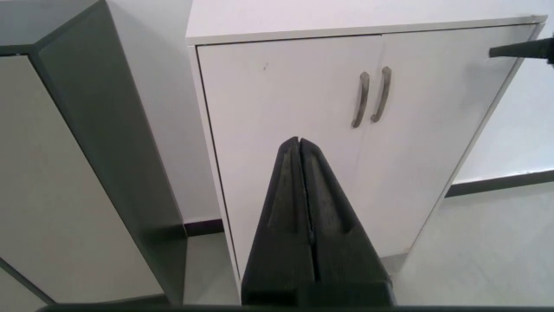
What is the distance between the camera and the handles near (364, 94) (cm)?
44.1 centimetres
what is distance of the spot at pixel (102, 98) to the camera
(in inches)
19.4 inches
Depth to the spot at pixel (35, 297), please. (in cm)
64.3 centimetres
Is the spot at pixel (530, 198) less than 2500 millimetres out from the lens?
yep
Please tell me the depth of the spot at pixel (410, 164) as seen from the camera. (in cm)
59.0 centimetres
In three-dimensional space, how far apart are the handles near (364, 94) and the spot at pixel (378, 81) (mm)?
32 millimetres
